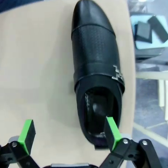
What's the minimum gripper opening that fits around the edge shoe seen at <96, 55>? Tell me briefly.
Answer: Roughly 2.9 in.
Along the viewing direction, how far away is the edge shoe seen at <96, 55>? Tell me briefly.
Answer: Around 7.5 in.
